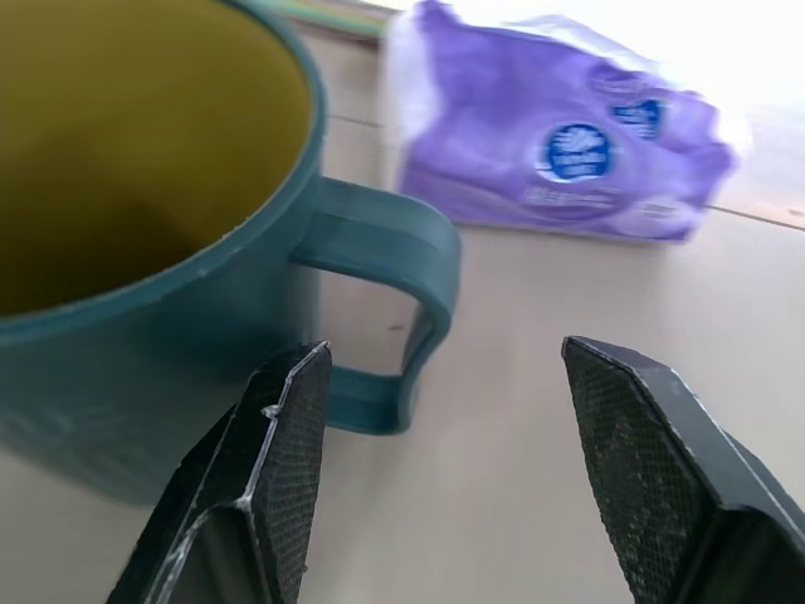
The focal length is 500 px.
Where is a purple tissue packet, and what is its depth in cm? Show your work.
Position in the image: (566, 140)
Opposite edges: (529, 227), (585, 52)
Size in pixels = √((585 - 529)² + (227 - 52)²) = 184 px
True size ≈ 6.2 cm
Depth = focal length · true size / size in pixels = 500 · 6.2 / 184 = 16.8 cm
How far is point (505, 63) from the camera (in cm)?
16.8
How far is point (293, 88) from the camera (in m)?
0.09
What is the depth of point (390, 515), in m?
0.12
